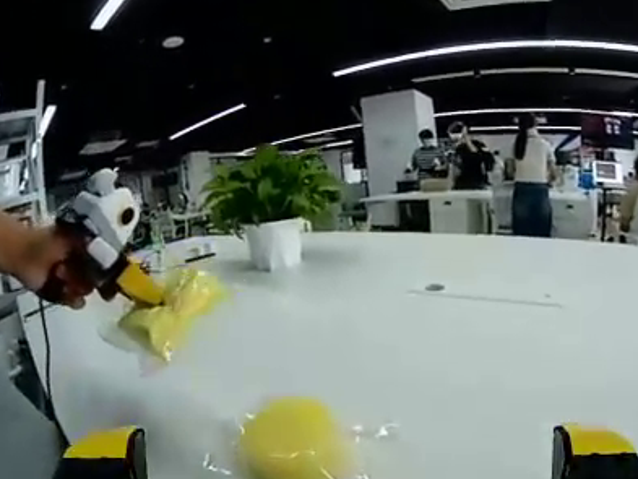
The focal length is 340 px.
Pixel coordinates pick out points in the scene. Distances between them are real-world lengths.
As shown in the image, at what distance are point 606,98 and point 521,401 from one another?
6.527m

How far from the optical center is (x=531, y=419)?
0.226 meters

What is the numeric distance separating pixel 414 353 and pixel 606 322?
12.33 inches

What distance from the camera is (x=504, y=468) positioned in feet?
0.598

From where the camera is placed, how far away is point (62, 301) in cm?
30.8

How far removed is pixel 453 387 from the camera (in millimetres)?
303

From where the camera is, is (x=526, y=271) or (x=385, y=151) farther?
(x=385, y=151)

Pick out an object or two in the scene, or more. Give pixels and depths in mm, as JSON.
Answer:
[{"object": "potted plant", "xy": [271, 207], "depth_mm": 852}, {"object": "round yellow block", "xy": [291, 445], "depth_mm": 204}, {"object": "desk", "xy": [525, 371], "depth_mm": 303}]

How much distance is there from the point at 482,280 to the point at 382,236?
69.5 cm

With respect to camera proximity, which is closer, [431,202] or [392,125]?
[431,202]

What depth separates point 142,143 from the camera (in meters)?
5.611

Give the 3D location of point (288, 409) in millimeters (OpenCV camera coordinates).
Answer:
(-26, 132, 244)

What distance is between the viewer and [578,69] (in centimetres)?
349.3

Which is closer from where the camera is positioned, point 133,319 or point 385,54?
point 133,319

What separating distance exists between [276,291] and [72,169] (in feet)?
21.077

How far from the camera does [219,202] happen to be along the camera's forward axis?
2.877 feet

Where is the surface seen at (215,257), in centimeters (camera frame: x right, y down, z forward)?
(-39.2, 6.0, 124.9)

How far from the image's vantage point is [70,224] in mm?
299
